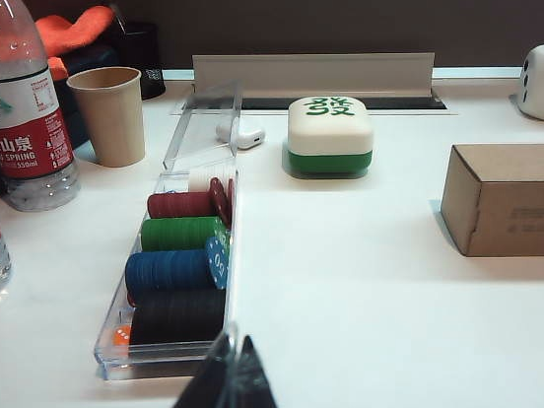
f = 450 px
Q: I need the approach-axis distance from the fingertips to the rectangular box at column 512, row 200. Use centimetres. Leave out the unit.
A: 21.4
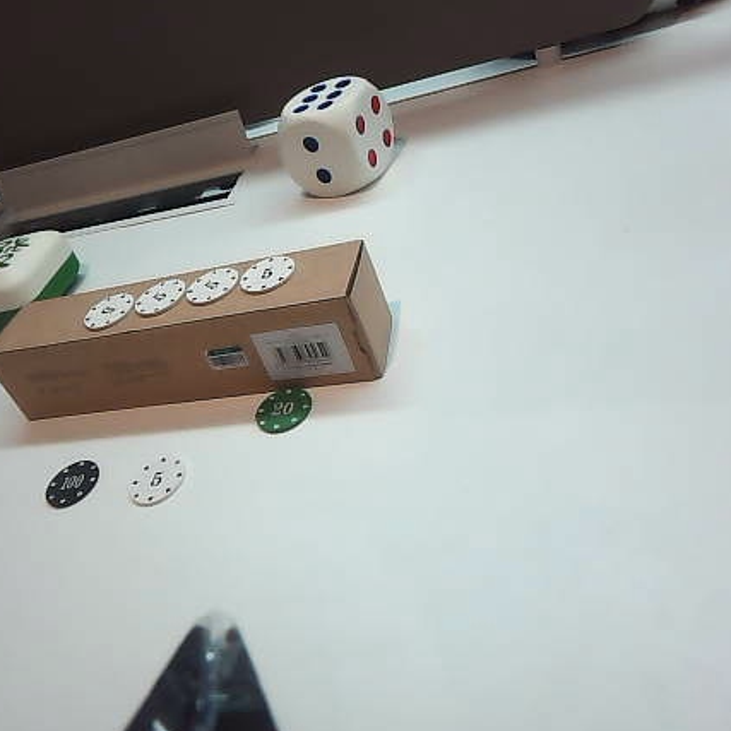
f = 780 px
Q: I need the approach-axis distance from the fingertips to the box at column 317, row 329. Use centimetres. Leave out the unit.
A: 34.9
